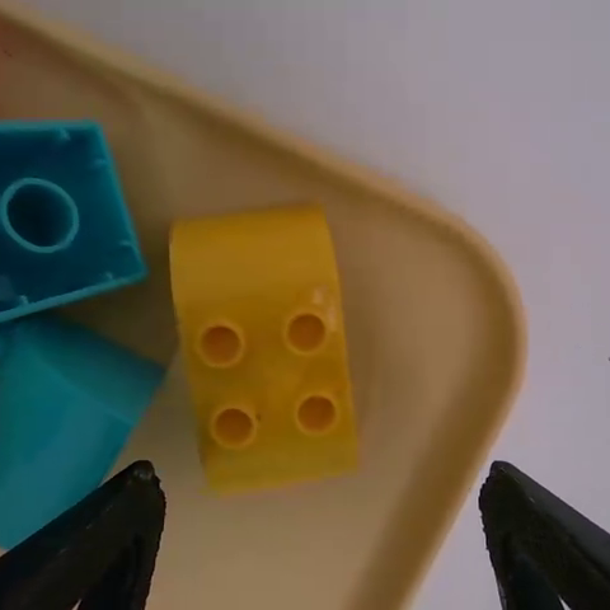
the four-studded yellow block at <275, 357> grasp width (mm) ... 31
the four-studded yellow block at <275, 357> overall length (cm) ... 5.6
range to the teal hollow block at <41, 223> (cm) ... 9.4
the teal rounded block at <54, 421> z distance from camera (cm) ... 9.0
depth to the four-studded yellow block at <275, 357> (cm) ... 9.7
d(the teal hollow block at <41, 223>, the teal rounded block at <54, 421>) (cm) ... 3.7
